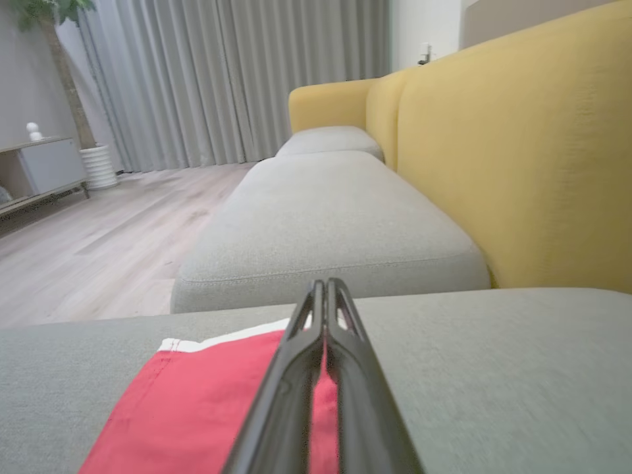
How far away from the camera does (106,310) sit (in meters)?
1.083

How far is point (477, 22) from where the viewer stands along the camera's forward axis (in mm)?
1347

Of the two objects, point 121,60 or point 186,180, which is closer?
point 186,180

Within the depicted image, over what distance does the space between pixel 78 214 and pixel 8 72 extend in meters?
1.256

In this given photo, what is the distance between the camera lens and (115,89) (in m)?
3.392

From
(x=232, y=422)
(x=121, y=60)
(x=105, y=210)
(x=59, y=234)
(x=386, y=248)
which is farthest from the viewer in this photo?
(x=121, y=60)

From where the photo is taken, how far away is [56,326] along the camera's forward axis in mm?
389

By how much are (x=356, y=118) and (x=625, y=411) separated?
2594mm

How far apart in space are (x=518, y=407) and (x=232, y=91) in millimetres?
3658

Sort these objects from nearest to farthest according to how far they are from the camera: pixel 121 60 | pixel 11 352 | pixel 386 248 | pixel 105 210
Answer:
1. pixel 11 352
2. pixel 386 248
3. pixel 105 210
4. pixel 121 60

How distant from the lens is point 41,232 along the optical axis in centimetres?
199.0

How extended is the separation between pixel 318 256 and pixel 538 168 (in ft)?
1.136

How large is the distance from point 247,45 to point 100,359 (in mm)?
3527

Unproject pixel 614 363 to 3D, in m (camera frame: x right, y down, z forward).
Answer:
(0.245, 0.103, 0.245)

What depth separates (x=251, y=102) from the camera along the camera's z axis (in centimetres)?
340.5

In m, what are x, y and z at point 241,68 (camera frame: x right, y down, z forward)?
(-0.726, -1.633, 3.297)

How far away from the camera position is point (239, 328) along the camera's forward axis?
329 millimetres

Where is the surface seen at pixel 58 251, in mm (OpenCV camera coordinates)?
(-1305, 75, 1645)

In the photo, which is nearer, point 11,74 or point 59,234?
point 59,234

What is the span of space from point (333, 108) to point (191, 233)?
5.016ft

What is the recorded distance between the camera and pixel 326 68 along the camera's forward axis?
3271 millimetres

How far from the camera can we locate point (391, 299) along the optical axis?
1.193 ft

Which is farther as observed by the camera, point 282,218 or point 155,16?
point 155,16
